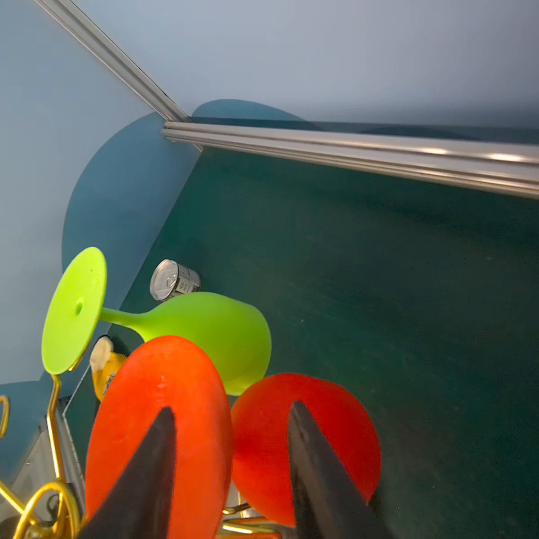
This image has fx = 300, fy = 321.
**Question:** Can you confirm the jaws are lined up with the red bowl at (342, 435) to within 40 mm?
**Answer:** No

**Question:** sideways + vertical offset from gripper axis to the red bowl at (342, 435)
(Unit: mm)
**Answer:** right 66; down 74

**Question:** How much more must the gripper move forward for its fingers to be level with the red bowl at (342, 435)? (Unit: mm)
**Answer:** 43

